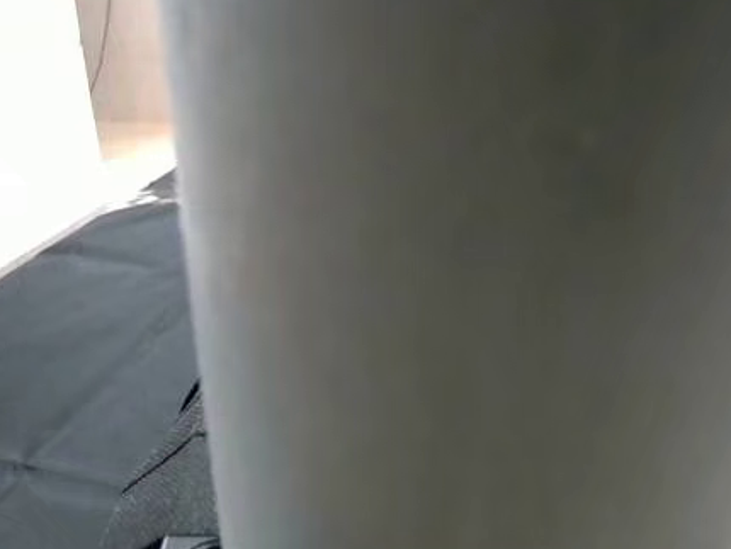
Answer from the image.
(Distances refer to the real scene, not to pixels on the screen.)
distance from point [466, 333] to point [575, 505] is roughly 0.017 metres
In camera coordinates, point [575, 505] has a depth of 0.052 metres.
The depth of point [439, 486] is 0.053 metres.
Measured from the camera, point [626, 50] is 0.040 metres away.
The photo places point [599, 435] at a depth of 0.049 metres.
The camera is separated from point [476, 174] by 0.043 metres.
